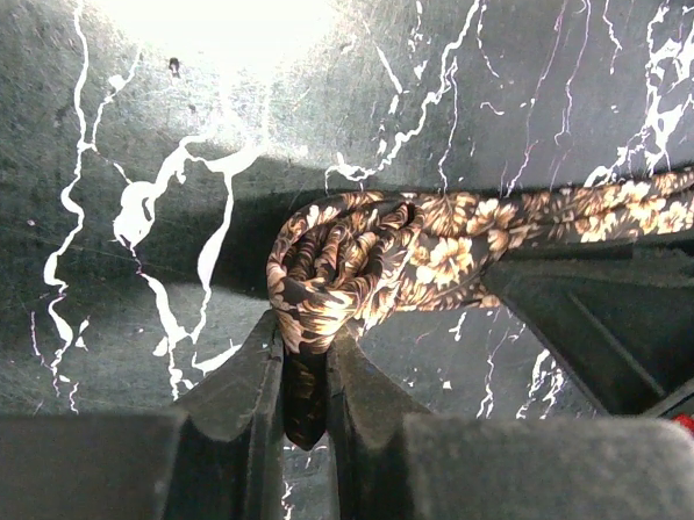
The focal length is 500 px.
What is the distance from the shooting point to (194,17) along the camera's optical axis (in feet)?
0.448

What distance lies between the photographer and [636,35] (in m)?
0.230

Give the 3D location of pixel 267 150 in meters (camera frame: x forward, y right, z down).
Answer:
(0.163, -0.026, -0.036)

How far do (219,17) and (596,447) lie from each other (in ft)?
0.471

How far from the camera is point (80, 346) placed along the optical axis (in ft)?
0.509

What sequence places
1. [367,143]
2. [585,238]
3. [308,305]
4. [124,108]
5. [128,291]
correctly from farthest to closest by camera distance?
1. [585,238]
2. [367,143]
3. [128,291]
4. [124,108]
5. [308,305]

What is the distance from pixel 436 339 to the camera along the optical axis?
242 mm

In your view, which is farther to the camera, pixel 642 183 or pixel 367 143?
pixel 642 183

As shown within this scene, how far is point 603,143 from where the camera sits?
9.74 inches

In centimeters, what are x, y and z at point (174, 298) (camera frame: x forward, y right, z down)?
(16.6, -5.8, 1.3)

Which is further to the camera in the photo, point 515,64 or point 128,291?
point 515,64

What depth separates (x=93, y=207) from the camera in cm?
14.1

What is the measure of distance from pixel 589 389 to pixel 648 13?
165mm

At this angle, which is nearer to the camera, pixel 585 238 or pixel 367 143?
pixel 367 143

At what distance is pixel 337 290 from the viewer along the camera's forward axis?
0.393 feet

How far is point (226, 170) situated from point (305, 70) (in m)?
0.040

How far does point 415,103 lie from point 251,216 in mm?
72

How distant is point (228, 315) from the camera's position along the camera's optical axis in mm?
179

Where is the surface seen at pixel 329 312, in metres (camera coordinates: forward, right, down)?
(0.114, -0.004, 0.012)

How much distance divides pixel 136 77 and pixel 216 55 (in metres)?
0.024

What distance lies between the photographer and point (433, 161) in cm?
19.9

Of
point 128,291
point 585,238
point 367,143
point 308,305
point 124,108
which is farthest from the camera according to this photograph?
point 585,238

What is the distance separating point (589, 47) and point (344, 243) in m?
0.154
